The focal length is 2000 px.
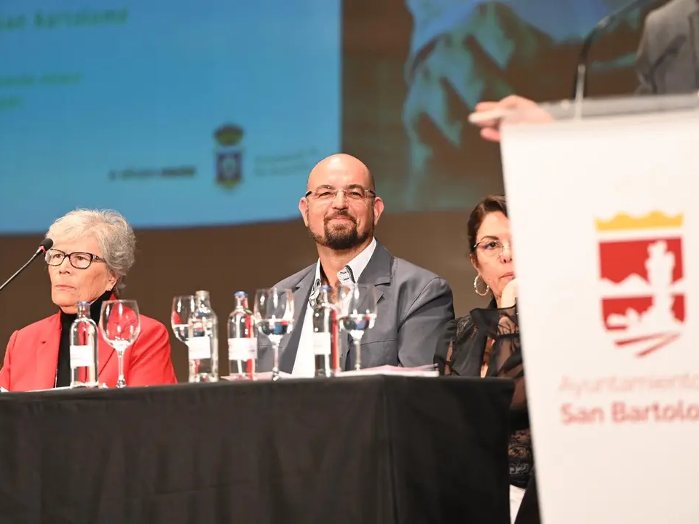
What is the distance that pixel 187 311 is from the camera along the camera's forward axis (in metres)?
4.58

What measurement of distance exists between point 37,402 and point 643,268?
1.67 meters

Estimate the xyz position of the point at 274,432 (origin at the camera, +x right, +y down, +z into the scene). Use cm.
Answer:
(-14, 32, 372)

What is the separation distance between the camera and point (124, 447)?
3.82 metres

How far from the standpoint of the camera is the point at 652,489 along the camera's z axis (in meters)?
2.64

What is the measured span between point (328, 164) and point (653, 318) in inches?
166

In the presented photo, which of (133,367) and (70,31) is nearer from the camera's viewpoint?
(133,367)

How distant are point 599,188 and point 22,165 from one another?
7.26 meters

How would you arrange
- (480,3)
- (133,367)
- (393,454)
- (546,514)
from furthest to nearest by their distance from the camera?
(480,3), (133,367), (393,454), (546,514)

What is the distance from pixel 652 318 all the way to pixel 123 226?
4.41m

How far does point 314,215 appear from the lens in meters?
6.75

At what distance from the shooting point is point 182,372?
31.1 ft

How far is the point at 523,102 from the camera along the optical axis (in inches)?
122

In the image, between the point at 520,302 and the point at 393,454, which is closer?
the point at 520,302

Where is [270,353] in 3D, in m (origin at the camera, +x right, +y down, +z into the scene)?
(-0.23, 0.27, 5.86)

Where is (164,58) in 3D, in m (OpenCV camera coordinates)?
(-0.87, -0.95, 9.39)

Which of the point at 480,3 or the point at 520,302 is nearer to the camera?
the point at 520,302

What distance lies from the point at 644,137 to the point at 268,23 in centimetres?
661

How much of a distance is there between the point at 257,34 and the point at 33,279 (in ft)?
5.64

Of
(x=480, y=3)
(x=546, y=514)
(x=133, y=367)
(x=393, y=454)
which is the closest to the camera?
(x=546, y=514)

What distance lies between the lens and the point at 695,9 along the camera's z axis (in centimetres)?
361

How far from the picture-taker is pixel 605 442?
8.71ft

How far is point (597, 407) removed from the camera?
8.70 ft
